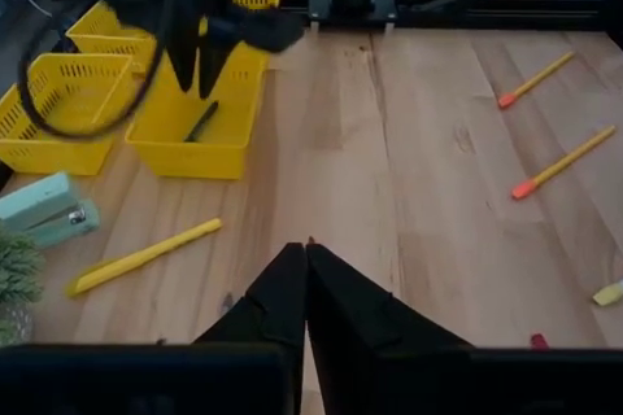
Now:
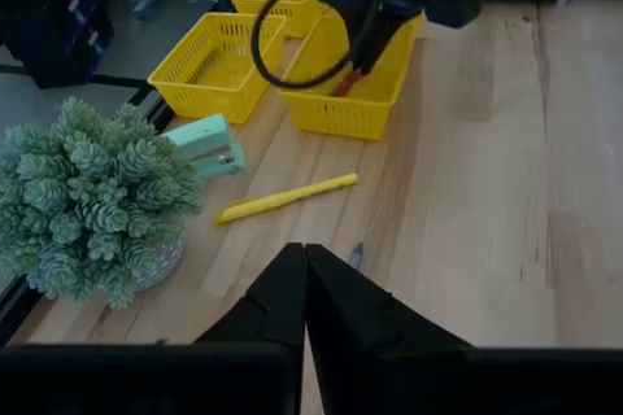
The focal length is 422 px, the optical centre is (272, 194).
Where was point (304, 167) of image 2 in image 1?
[165, 218]
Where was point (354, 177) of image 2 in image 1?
[218, 221]
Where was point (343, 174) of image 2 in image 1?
[206, 220]
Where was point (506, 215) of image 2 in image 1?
[362, 243]
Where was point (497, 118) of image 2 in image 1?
[346, 146]
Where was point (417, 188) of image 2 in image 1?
[279, 226]
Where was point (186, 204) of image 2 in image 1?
[19, 292]
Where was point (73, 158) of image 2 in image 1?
out of view
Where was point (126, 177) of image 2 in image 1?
out of view
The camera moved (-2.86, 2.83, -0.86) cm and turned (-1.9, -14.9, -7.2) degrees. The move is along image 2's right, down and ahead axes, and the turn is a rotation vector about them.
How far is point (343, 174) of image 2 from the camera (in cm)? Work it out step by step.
Match in image 1: (206, 220)
Lens distortion: small
Corrected for the turn = (206, 220) rotated by (1.9, 14.9, 7.2) degrees = (314, 204)
Shift in y = 204 − 174 = 30 px
Pixels from centre = 204 − 194 = 10 px
Depth = (focal length × move down − pixels from centre × move ahead) ÷ shift = (422 × 2.83 − 10 × (-0.86)) ÷ 30 = (1194.26 − (-8.6)) ÷ 30 = 1202.86 ÷ 30 = 40.1 cm
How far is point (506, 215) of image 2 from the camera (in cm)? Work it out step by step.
Match in image 1: (362, 243)
Lens distortion: small
Corrected for the turn = (362, 243) rotated by (1.9, 14.9, 7.2) degrees = (479, 252)
Shift in y = 252 − 215 = 37 px
Pixels from centre = 252 − 194 = 58 px
Depth = (focal length × move down − pixels from centre × move ahead) ÷ shift = (422 × 2.83 − 58 × (-0.86)) ÷ 37 = (1194.26 − (-49.88)) ÷ 37 = 1244.14 ÷ 37 = 33.6 cm
